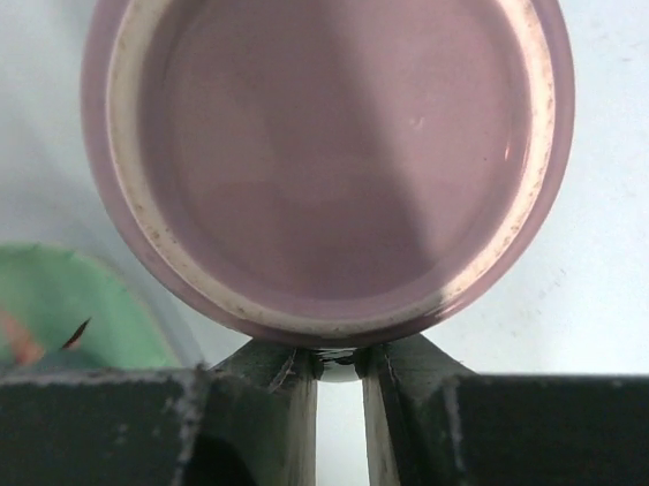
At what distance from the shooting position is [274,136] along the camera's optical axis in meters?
0.09

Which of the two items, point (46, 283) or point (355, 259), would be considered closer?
point (355, 259)

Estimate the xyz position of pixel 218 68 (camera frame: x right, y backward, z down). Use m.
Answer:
(-0.020, -0.084, -0.032)

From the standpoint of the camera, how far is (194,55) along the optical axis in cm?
8.3

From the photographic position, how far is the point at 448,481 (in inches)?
1.44

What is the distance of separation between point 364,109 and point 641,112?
0.16 m

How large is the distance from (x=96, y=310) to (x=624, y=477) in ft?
0.68

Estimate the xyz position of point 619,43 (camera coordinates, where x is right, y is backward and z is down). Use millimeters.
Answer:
(119, -174, -81)

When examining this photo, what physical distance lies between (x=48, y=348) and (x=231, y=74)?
175 millimetres

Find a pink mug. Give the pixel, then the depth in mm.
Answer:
(329, 134), 87 mm

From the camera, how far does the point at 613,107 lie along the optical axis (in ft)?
0.60

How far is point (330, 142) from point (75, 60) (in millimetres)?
133

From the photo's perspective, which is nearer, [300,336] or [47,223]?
[300,336]

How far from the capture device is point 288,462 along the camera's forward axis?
64mm

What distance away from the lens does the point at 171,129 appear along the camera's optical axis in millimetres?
87

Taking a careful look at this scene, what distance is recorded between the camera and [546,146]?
84mm

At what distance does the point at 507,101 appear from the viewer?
0.08m

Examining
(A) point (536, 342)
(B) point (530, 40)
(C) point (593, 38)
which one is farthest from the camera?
(A) point (536, 342)
